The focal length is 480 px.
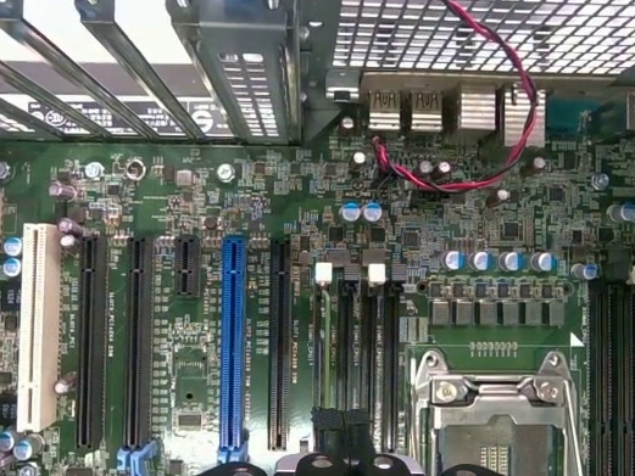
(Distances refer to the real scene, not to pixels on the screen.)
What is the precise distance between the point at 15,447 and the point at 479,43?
24.2 cm

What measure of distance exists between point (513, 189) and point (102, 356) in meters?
0.199

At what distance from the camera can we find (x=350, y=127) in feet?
0.680

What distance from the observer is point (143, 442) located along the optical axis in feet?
0.673

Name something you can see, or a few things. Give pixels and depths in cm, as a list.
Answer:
- motherboard (418, 240): 21.7 cm

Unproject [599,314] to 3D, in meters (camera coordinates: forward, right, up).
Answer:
(0.214, 0.127, -0.035)

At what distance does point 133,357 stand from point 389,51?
6.39 inches

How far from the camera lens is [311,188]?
217mm

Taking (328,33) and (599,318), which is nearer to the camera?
(328,33)

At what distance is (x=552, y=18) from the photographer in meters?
0.143

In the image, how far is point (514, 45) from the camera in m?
0.162

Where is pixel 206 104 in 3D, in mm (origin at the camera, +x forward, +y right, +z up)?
(166, -38, 46)

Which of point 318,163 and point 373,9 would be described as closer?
point 373,9

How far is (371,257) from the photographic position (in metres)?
0.212

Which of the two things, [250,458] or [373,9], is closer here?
[373,9]

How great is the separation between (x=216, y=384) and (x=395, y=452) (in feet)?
0.278

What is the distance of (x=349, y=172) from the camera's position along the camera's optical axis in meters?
0.218

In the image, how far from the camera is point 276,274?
0.690 ft
